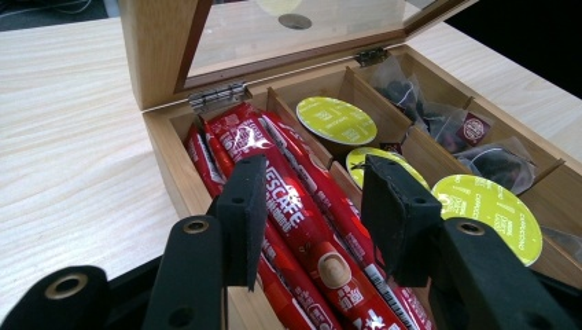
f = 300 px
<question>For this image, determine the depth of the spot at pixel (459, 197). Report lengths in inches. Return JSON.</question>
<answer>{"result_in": 6.0}</answer>
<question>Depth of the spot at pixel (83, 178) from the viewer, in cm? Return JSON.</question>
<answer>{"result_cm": 22.3}</answer>
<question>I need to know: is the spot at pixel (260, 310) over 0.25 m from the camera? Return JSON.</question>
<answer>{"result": false}</answer>
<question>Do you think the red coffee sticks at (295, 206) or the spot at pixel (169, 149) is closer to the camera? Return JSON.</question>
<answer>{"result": "red coffee sticks at (295, 206)"}</answer>
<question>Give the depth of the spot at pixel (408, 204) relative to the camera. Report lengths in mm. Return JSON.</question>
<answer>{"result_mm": 72}</answer>
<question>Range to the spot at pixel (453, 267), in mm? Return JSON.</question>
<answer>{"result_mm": 63}</answer>
